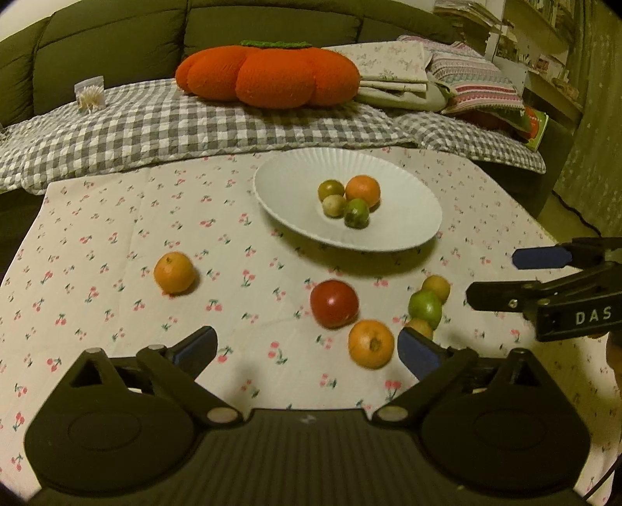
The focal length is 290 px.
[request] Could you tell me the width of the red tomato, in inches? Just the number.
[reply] 1.4
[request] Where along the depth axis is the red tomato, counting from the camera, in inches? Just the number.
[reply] 8.3
